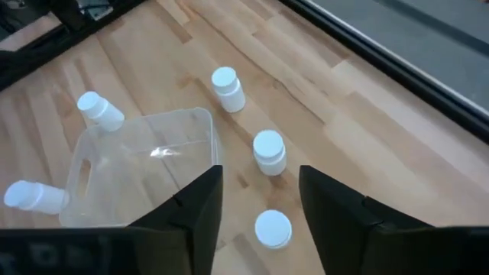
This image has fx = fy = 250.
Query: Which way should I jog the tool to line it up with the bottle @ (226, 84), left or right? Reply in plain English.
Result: From the hand's current position, the bottle @ (226, 84) is to the left.
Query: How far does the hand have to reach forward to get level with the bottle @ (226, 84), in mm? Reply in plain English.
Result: Ignoring sideways offset, the bottle @ (226, 84) is ahead of the fingertips along the tool axis by 263 millimetres.
